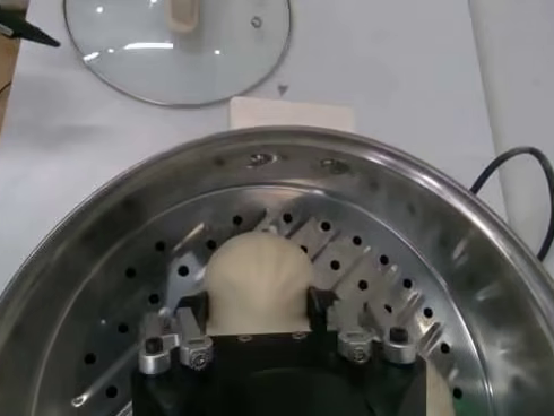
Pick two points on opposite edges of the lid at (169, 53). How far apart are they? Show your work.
True span ≈ 24.3 cm
Opposite edges: (80, 53), (284, 53)
Span in the image = 284 − 80 = 204 px
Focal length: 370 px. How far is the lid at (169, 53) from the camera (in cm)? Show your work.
Distance = focal length × true span / span in the image = 370 × 24.3 / 204 = 44.1 cm
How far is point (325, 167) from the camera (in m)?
0.229
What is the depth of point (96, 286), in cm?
21.9
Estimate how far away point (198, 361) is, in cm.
14.6
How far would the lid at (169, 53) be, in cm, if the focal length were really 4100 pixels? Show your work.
Distance = focal length × true span / span in the image = 4100 × 24.3 / 204 = 488.4 cm
